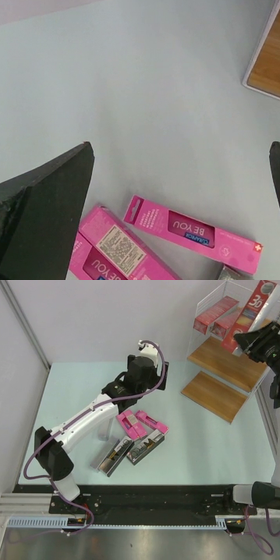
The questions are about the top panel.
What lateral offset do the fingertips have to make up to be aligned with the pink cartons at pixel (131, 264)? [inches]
Left 2.4 in
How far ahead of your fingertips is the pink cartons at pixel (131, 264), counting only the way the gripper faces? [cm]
1.1 cm
